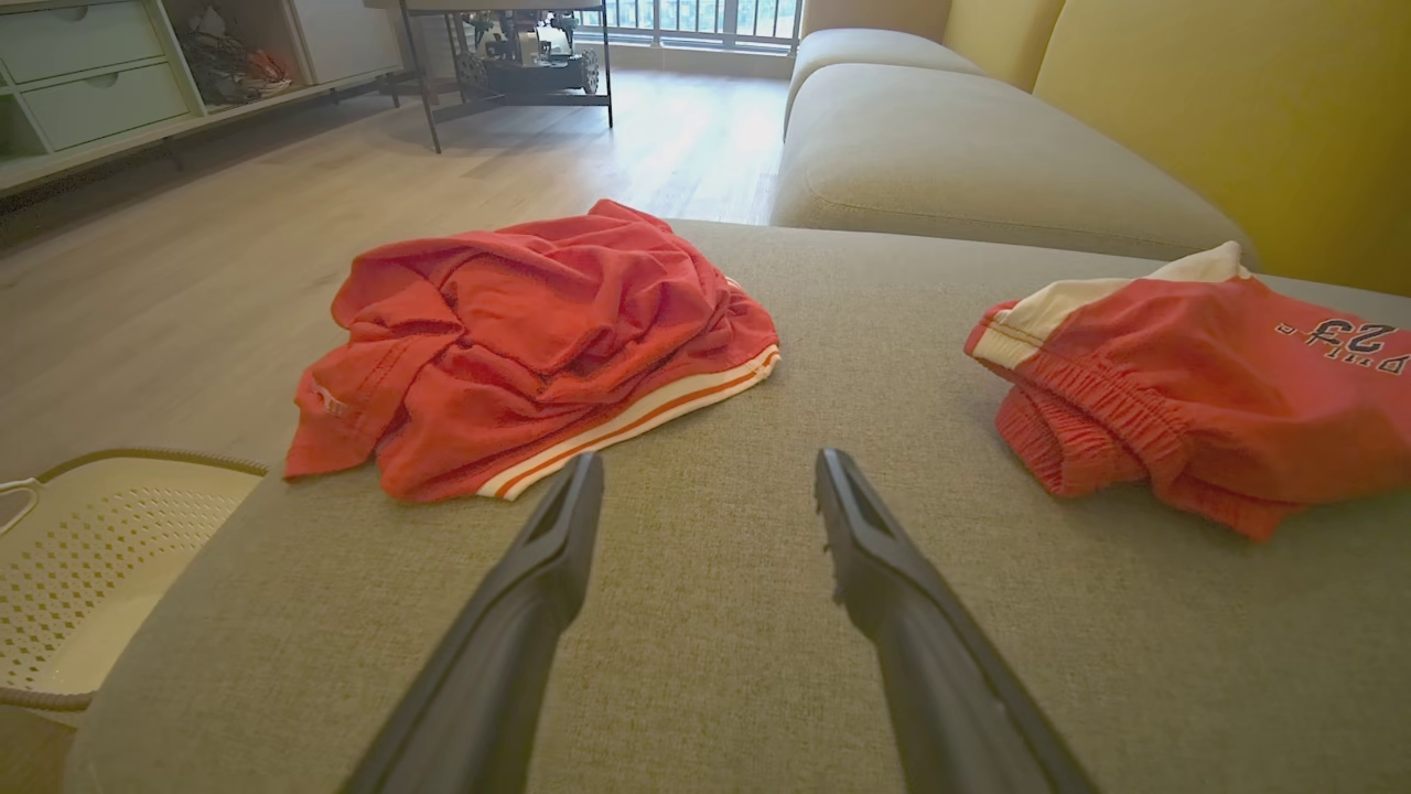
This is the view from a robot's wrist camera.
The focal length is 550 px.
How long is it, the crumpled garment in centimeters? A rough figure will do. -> 23
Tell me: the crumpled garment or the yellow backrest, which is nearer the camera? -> crumpled garment
